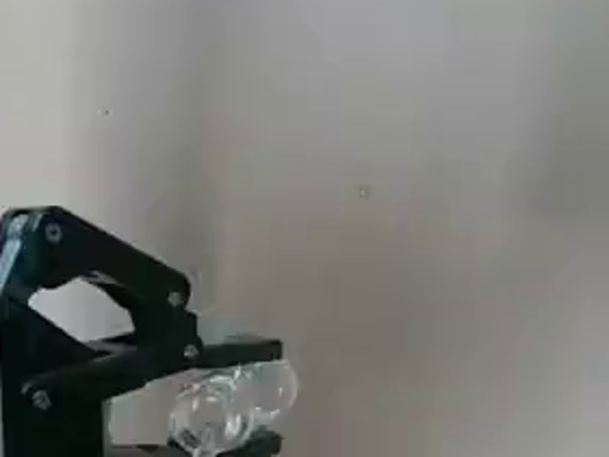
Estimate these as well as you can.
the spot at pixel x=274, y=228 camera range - 45.9 cm
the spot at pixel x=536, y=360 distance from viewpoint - 40.0 cm
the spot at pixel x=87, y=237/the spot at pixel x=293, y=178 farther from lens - The spot at pixel x=293, y=178
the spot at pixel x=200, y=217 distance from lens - 47.9 cm
